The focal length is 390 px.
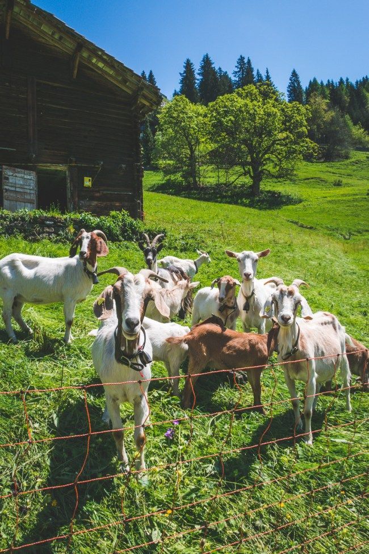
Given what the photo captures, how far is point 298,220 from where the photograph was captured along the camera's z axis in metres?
33.1

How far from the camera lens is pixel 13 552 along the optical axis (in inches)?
125

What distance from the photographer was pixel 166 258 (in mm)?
11352

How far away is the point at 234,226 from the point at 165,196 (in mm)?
14963

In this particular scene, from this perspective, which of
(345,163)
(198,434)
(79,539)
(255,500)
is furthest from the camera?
(345,163)

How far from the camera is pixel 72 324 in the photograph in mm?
7035

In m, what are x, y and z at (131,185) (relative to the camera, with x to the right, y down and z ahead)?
(-2.37, -4.12, 17.53)

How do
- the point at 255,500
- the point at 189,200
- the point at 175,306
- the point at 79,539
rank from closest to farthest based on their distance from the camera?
the point at 79,539 → the point at 255,500 → the point at 175,306 → the point at 189,200

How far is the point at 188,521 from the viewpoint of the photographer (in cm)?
369

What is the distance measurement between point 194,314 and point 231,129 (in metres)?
40.4

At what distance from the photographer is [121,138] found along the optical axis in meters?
17.2

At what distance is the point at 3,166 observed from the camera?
47.3 feet

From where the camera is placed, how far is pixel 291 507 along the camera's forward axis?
12.9 ft

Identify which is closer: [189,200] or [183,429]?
[183,429]

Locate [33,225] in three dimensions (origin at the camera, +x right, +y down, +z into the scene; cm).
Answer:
(-487, -166, 1253)

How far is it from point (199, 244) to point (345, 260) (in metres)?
8.64

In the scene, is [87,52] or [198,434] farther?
[87,52]

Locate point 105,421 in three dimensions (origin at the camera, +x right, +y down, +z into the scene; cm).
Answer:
(-96, 176, 476)

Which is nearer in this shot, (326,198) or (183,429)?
(183,429)

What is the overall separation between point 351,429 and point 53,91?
15.9 m

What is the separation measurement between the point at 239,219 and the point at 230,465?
1019 inches

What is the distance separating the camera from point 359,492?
4.29 m

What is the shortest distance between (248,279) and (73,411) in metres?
4.21
